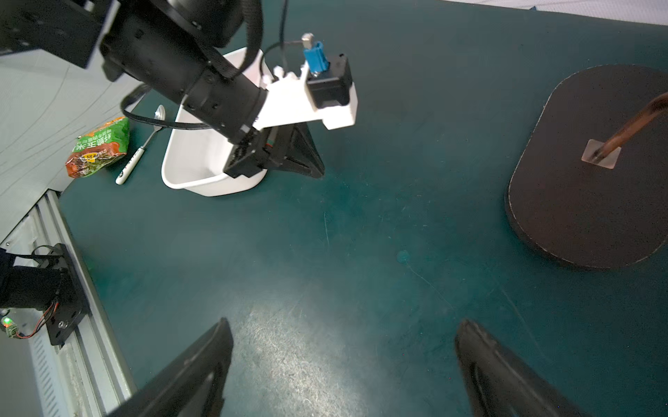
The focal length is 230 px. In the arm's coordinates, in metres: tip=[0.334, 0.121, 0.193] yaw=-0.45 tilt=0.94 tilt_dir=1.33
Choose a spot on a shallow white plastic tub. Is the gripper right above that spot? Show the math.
Shallow white plastic tub: at (190, 159)
Going straight down, the gripper lands at: (386, 329)
Gap right in the picture ~ -0.322 m
Gap up in the picture ~ 0.251 m
Picture right, in the arm's axes = (cos(yaw), sin(yaw)) = (cos(-0.45), sin(-0.45)) = (0.900, -0.435)
Picture up, in the arm's axes = (-sin(yaw), cos(yaw)) = (0.435, 0.900)
Move = gap right * picture right + gap up * picture up = -0.322 * (0.900, -0.435) + 0.251 * (0.435, 0.900) = (-0.181, 0.366) m
Goal = tip + move = (0.334, 0.121) + (-0.181, 0.366) = (0.153, 0.487) m
Length of the move = sqrt((-0.181)**2 + 0.366**2) = 0.408 m
Lined up (within 0.02 m)? 0.408 >= 0.02, so no
